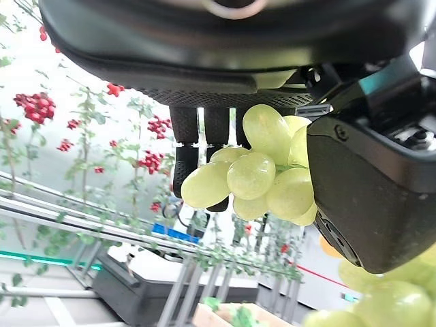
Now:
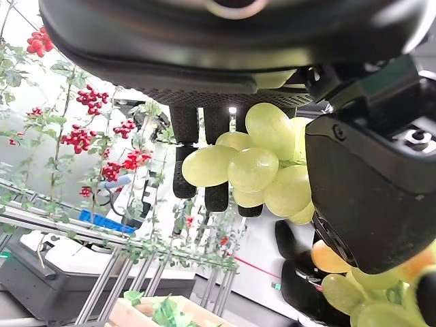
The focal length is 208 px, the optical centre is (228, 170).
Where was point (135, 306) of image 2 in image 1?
[215, 312]
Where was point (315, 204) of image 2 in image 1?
on the gripper
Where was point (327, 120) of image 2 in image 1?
on the gripper
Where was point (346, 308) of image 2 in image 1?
out of view
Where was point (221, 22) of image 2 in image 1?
on the gripper
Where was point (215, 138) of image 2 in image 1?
on the gripper
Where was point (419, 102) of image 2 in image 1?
on the gripper
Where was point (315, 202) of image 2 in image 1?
on the gripper
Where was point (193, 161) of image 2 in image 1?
moved
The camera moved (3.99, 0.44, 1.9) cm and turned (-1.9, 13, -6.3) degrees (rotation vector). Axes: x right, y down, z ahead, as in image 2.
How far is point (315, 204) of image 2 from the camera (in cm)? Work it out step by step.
In image 1: it moves with the camera, so can't triangulate
Depth ≈ 8.8 cm
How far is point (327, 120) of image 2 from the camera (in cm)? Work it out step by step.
In image 1: it moves with the camera, so can't triangulate
Depth ≈ 6.5 cm
